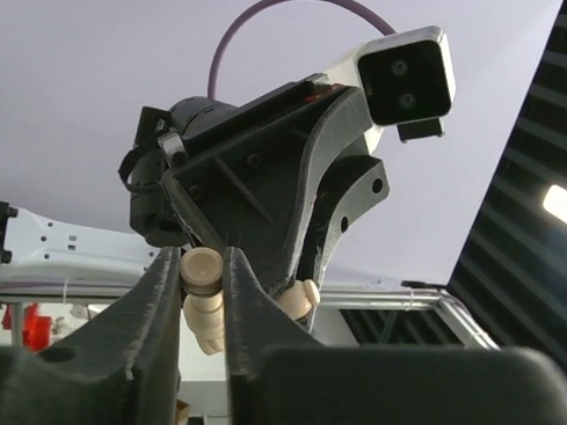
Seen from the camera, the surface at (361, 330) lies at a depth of 365.0 cm.
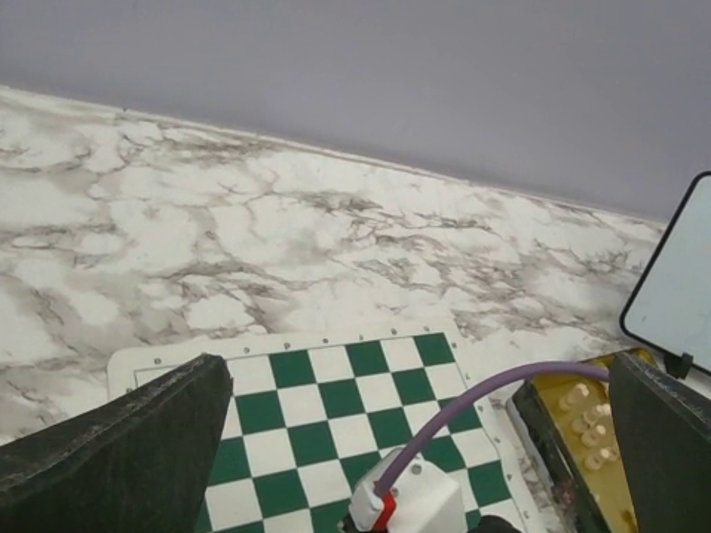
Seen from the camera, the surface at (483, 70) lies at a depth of 73.6 cm.
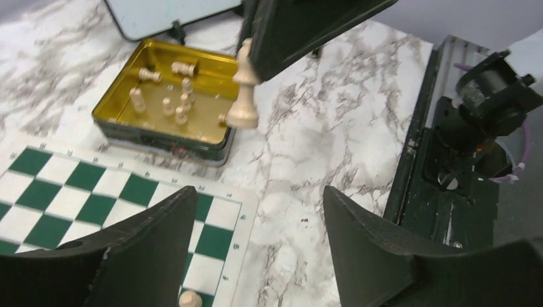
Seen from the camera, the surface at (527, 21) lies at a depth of 55.2 cm.
